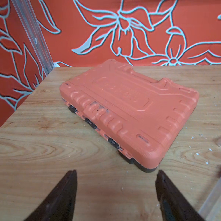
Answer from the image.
1. Tell me which way, left or right, the TCP should go for the orange tool case located at column 129, row 115.
Right
2. Lining up with the tubes located at column 214, row 196 — what's the left/right and up/down move for the gripper?
13.8 centimeters right and 9.6 centimeters down
3. Still short of the orange tool case located at column 129, row 115 after the jaws advance 17 centimeters straight ahead? True or false?
False
4. Please tell me the depth of the tubes located at column 214, row 196 as seen from the camera.
17.4 centimeters
